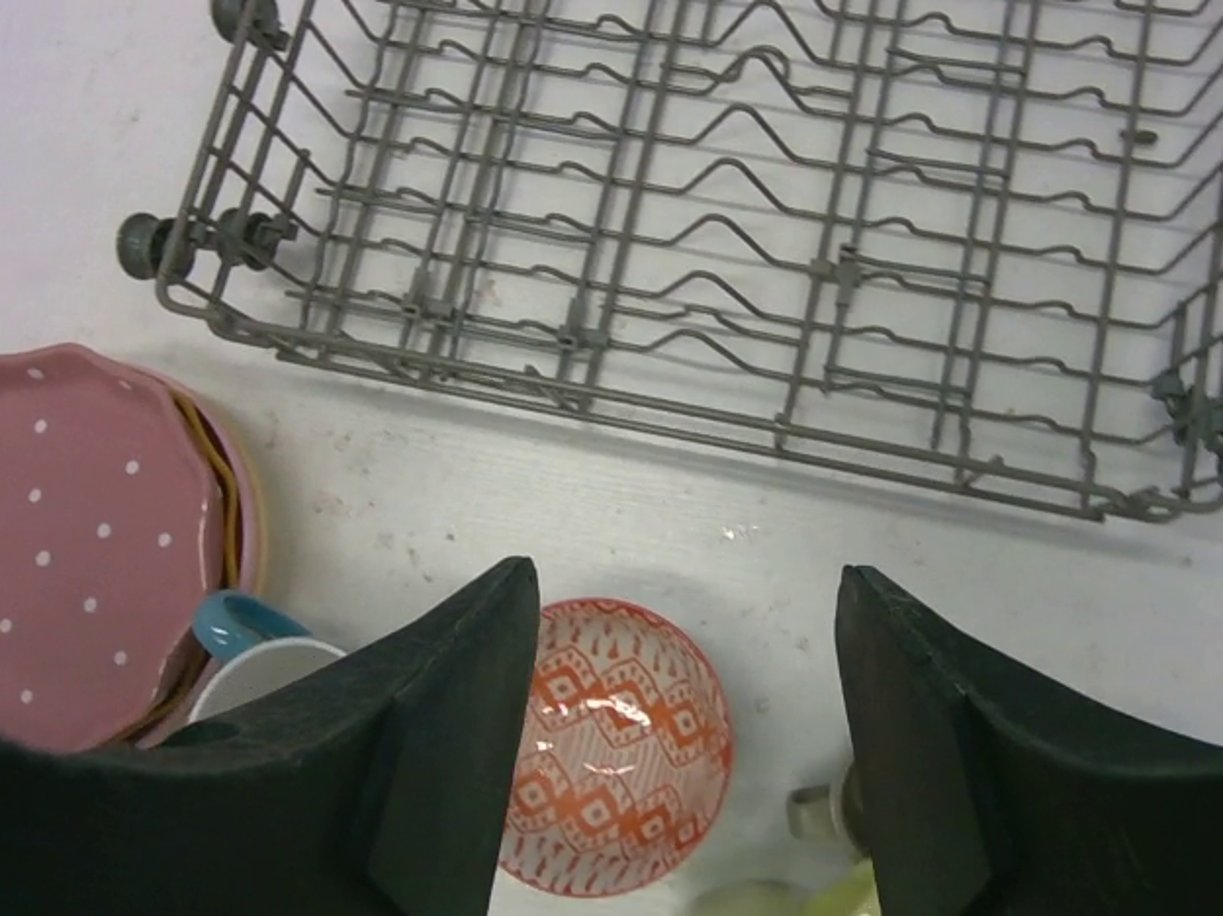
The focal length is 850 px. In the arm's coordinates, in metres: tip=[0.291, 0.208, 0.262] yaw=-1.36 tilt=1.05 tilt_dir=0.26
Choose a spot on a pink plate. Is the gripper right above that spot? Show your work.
Pink plate: at (45, 484)
Spot straight below the gripper: (733, 602)
Error right in the picture: about -0.316 m
Error up in the picture: about 0.052 m
Picture right, in the arm's axes = (cos(yaw), sin(yaw)) = (cos(-1.36), sin(-1.36)) = (0.209, -0.978)
Picture up, in the arm's axes = (-sin(yaw), cos(yaw)) = (0.978, 0.209)
Move = error right * picture right + error up * picture up = -0.316 * (0.209, -0.978) + 0.052 * (0.978, 0.209) = (-0.015, 0.320) m
Goal = tip + move = (0.291, 0.208) + (-0.015, 0.320) = (0.276, 0.528) m
Length of the move = sqrt((-0.015)^2 + 0.320^2) = 0.320 m
Lined up (within 0.02 m)? 0.320 >= 0.02, so no
